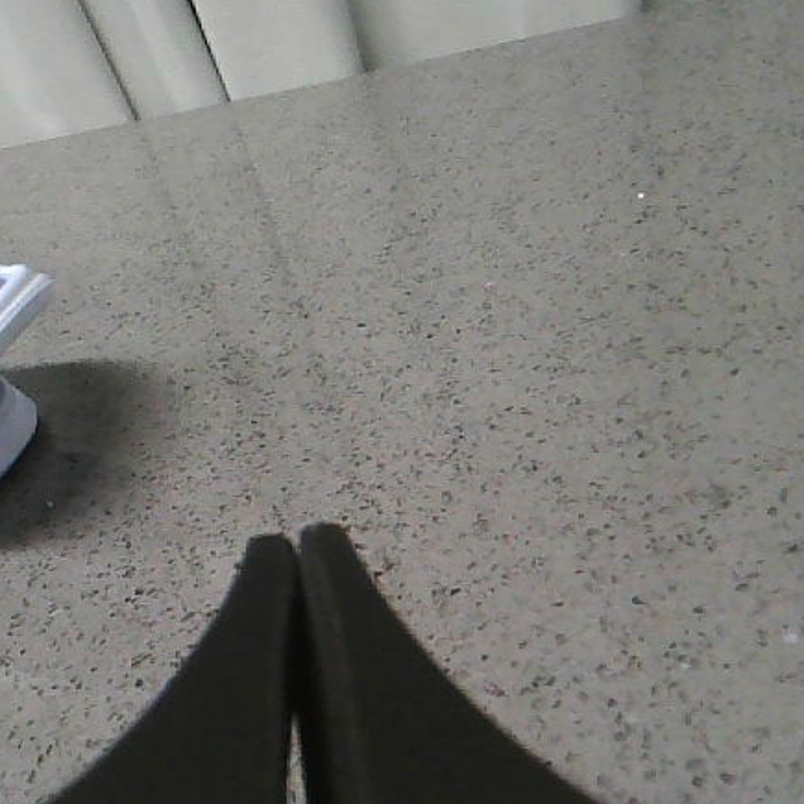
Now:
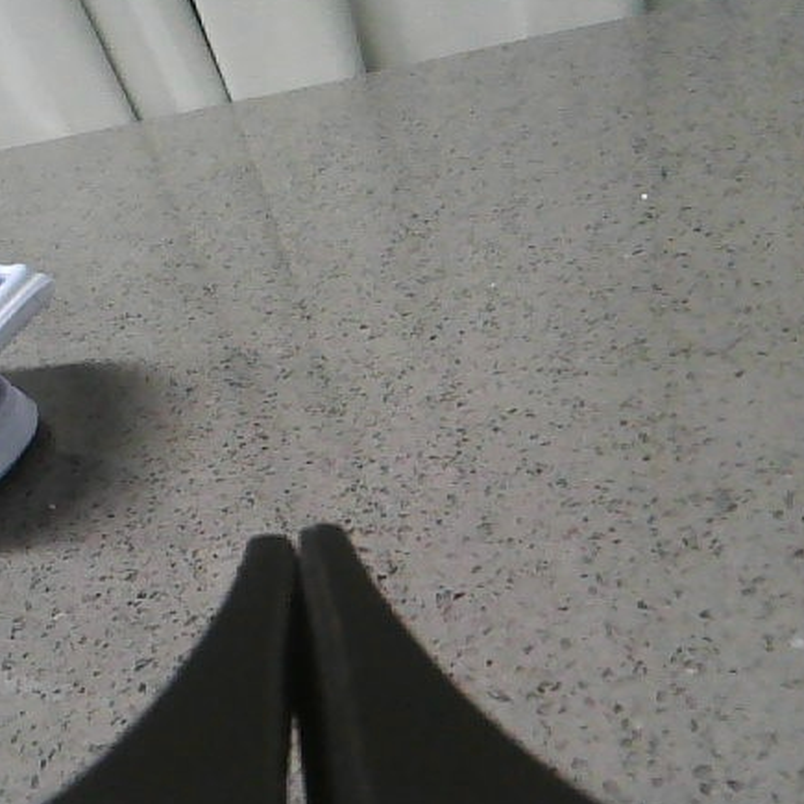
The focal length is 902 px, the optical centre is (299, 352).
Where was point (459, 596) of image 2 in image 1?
[455, 591]
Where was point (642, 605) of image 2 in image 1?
[636, 600]
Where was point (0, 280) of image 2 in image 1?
[2, 280]
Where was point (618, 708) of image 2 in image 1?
[612, 703]
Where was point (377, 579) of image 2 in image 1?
[374, 575]
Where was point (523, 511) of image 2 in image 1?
[519, 507]
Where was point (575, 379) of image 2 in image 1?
[572, 377]
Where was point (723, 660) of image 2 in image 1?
[717, 655]
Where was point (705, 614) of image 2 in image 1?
[699, 609]
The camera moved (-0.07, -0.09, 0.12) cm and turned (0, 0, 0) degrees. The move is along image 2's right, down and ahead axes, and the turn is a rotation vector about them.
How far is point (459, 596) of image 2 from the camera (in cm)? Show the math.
In image 1: (455, 591)
Lens distortion: small
Corrected for the turn = (455, 591) rotated by (0, 0, 0) degrees = (455, 591)
Disparity in y = 591 - 596 = -5 px, too small to triangulate
Estimated depth ~ 24.1 cm
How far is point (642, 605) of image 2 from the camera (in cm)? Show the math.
In image 1: (636, 600)
Lens distortion: small
Corrected for the turn = (636, 600) rotated by (0, 0, 0) degrees = (636, 600)
Disparity in x = 636 - 642 = -6 px, too small to triangulate
Estimated depth ~ 22.2 cm
